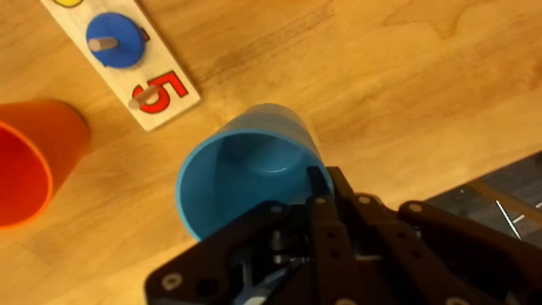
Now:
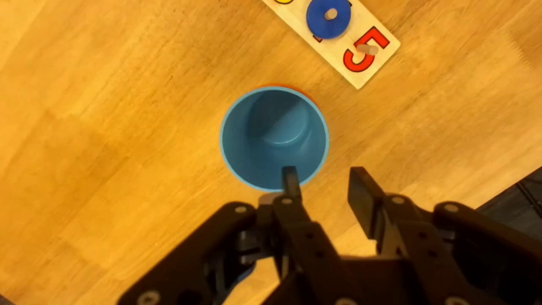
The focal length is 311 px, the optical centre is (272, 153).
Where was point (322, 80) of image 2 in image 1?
[110, 108]
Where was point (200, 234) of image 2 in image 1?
on the gripper
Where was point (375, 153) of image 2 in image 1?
[163, 199]
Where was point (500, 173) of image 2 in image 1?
hidden
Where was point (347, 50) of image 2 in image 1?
[138, 86]
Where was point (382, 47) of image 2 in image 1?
[180, 96]
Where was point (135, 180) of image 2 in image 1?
out of view
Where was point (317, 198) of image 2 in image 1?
[89, 233]
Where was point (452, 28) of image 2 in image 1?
[260, 99]
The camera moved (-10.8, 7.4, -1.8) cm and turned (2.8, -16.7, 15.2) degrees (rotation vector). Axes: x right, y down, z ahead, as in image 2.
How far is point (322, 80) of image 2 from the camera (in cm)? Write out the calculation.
Match in image 1: (110, 108)
Lens distortion: small
With the camera's turn undone = (110, 108) rotated by (-2.8, 16.7, -15.2) degrees = (209, 155)
Shift in x = 209 - 322 = -113 px
Pixels from centre = 209 - 272 = -63 px
Depth = (focal length * move right - pixels from centre * move ahead) / shift = (311 * (-10.8) - (-63) * (-1.8)) / (-113) = (-3358.8 - 113.4) / (-113) = -3472.2 / (-113) = 30.7 cm
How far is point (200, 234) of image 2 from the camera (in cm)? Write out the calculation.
Match in image 1: it moves with the camera, so can't triangulate
Depth ~ 10.4 cm
